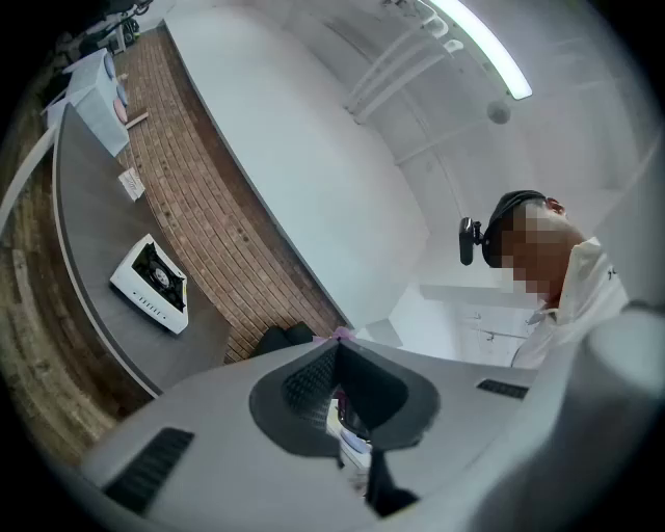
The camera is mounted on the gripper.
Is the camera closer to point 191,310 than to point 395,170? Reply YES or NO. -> YES
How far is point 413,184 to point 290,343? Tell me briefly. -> approx 217 cm
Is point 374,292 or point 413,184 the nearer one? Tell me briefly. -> It looks like point 374,292 is nearer.
